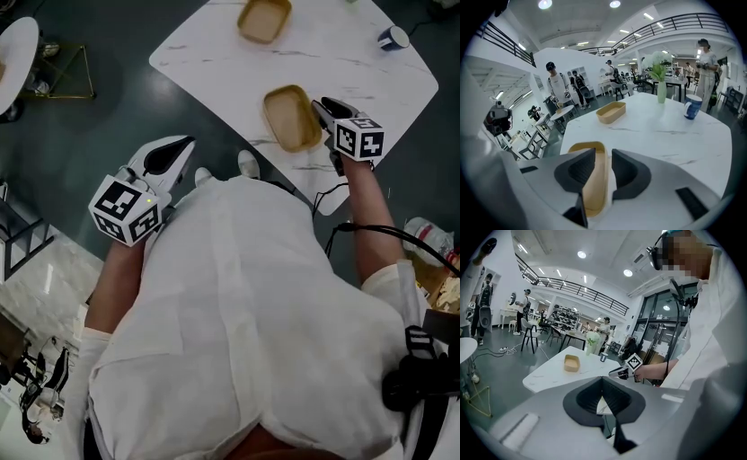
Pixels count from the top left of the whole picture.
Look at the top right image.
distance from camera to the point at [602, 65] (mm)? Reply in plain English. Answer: The point at [602, 65] appears at a camera distance of 3553 mm.
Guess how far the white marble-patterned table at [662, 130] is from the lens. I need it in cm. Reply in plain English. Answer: Looking through the camera, the white marble-patterned table at [662, 130] is about 19.6 cm away.
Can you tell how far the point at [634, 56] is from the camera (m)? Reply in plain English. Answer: The point at [634, 56] is at a depth of 3.681 m.
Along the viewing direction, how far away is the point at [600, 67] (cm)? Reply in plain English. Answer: The point at [600, 67] lies at roughly 350.5 cm from the camera.
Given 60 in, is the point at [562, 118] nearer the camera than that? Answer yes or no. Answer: no
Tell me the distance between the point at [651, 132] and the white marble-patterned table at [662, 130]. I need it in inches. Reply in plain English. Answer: The straight-line distance between the point at [651, 132] and the white marble-patterned table at [662, 130] is 1.6 in.
